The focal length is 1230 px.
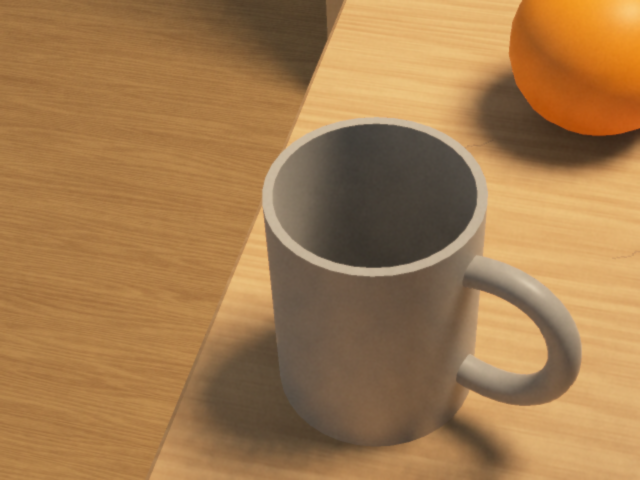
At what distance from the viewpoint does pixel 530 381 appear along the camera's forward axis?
37.4 cm

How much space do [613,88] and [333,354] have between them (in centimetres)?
16.2

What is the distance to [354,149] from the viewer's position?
38.8 cm

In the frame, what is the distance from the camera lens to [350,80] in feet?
1.72

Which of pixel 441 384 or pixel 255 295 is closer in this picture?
pixel 441 384

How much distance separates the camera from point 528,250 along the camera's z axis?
454mm

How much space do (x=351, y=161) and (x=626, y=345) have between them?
0.12 m

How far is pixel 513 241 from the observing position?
0.46 metres

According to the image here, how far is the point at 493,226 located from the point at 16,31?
1.75m

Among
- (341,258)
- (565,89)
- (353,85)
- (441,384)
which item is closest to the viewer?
(441,384)

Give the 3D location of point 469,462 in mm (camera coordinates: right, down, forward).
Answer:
(48, 71, 393)

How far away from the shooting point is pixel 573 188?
18.70 inches

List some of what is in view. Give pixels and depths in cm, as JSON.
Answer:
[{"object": "mug", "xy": [401, 319], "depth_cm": 35.2}]

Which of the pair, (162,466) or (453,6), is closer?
(162,466)

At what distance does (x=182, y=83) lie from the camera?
77.54 inches

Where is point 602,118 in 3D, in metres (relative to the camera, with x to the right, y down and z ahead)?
(0.106, -0.046, 0.464)

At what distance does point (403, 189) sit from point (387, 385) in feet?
0.21

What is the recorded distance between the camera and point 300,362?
38.3cm
